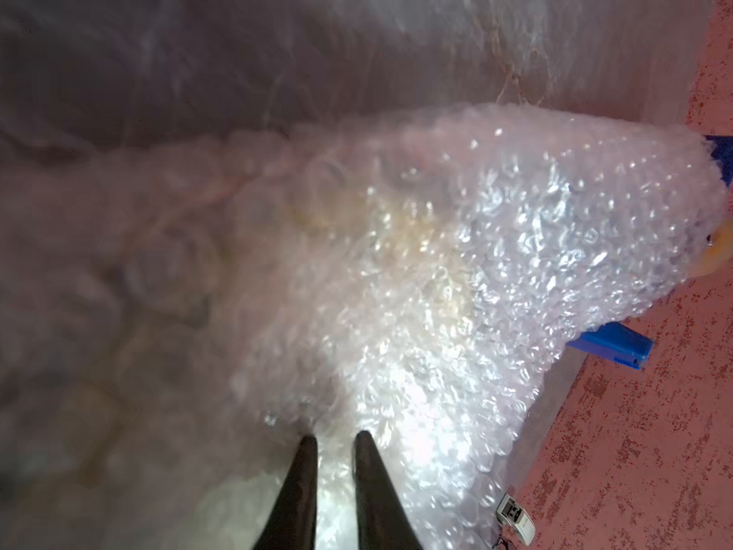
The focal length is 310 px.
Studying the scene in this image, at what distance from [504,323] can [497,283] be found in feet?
0.068

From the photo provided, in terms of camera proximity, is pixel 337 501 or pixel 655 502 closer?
pixel 337 501

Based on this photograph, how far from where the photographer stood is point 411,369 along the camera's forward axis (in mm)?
111

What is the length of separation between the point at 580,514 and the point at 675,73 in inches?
25.74

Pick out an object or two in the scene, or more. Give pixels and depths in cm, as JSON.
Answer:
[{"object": "wrap", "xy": [495, 248], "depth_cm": 11.1}]

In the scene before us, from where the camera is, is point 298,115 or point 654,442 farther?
point 654,442

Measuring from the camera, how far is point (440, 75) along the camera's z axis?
93 mm

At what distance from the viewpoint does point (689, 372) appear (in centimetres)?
60.2

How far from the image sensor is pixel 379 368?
102mm

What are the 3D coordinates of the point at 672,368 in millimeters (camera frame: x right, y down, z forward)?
(549, 158, 614)

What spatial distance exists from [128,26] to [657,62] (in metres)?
0.360

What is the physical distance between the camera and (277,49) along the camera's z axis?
5.9cm

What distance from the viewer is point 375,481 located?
73 mm

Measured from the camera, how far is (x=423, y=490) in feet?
0.428

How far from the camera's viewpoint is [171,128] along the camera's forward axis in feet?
0.164

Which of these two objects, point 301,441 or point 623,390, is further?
point 623,390

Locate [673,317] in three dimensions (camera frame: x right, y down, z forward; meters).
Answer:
(0.574, 0.075, 0.639)

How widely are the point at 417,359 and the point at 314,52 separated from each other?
0.090 meters
